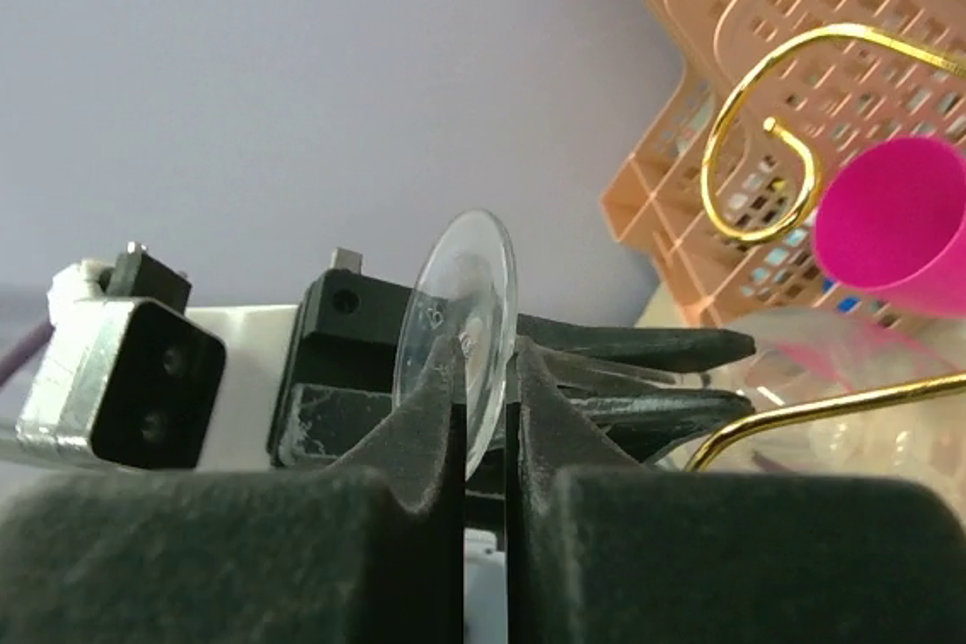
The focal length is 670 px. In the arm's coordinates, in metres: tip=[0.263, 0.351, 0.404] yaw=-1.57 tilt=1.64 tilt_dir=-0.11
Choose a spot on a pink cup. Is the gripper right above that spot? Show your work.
Pink cup: pixel (919, 229)
Spot straight below the gripper: (661, 410)
Error right in the image ≈ 0.011 m
Error up in the image ≈ 0.187 m
Image right, in the arm's axes = (cos(yaw), sin(yaw)) = (cos(-1.57), sin(-1.57)) = (0.001, -1.000)
Image up, in the arm's axes = (-sin(yaw), cos(yaw)) = (1.000, 0.001)
Move = error right × image right + error up × image up = 0.011 × (0.001, -1.000) + 0.187 × (1.000, 0.001) = (0.187, -0.011) m
New position = tip + move = (0.263, 0.351) + (0.187, -0.011) = (0.450, 0.340) m
Length of the move = √(0.187² + (-0.011)²) = 0.187 m
Lined up (within 0.02 m)? 0.187 ≥ 0.02, so no
